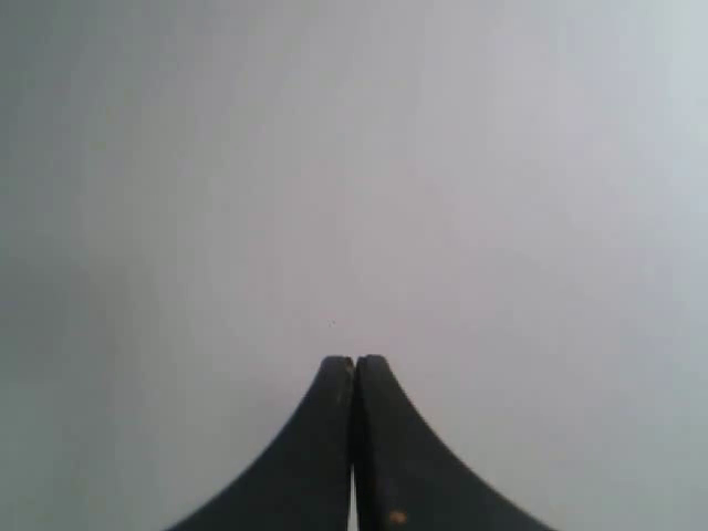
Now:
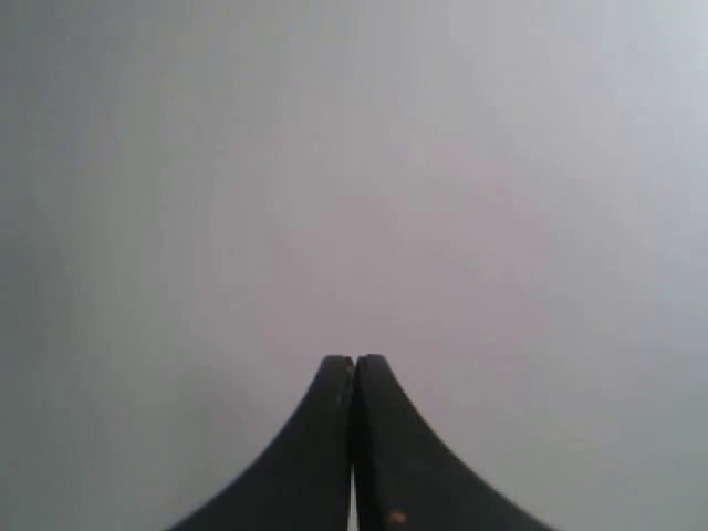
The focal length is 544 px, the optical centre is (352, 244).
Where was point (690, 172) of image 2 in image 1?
out of view
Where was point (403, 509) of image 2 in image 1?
on the gripper
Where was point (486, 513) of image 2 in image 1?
on the gripper
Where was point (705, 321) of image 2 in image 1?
out of view
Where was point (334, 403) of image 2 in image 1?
on the gripper
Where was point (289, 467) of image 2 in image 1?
on the gripper
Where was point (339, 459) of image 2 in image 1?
on the gripper
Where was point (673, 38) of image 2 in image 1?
out of view
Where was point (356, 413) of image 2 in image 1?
on the gripper
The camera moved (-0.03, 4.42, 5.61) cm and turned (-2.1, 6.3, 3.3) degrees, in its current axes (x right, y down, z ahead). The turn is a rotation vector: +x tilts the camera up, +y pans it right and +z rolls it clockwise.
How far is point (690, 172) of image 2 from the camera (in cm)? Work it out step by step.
Match in image 1: out of view, so can't triangulate
Estimated depth ≈ 33.9 cm
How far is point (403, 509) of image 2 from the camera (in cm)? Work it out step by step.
Match in image 1: it moves with the camera, so can't triangulate
Estimated depth ≈ 6.4 cm
